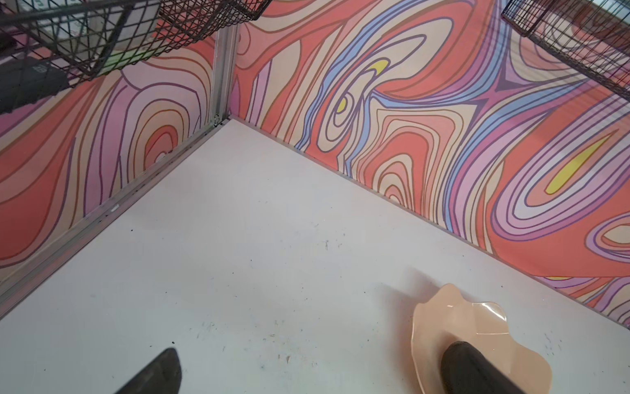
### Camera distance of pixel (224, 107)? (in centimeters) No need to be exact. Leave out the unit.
68

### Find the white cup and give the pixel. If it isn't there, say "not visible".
not visible

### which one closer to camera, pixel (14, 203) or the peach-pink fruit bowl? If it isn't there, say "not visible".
pixel (14, 203)

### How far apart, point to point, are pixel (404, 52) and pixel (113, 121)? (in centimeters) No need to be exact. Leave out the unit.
51

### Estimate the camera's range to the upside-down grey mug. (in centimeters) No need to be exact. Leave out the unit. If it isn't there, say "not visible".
not visible

